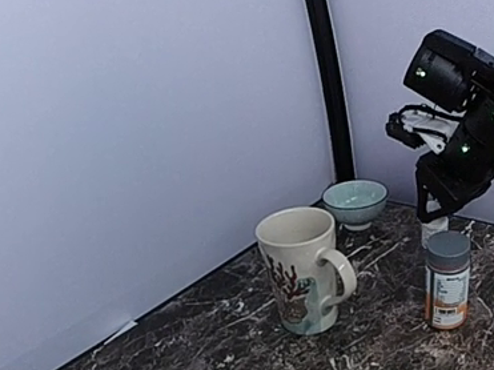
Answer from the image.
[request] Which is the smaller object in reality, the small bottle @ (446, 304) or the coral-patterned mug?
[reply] small bottle
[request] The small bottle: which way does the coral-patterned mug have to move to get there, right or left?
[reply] right
